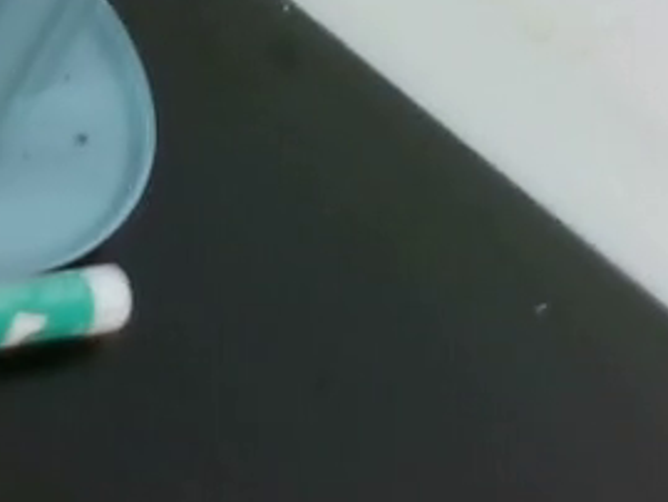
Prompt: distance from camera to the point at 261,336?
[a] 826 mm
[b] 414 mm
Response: b

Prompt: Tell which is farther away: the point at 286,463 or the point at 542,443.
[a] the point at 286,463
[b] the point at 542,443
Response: b

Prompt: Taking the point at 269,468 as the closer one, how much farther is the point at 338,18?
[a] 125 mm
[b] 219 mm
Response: a

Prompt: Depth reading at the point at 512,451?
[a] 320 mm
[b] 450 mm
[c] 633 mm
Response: b

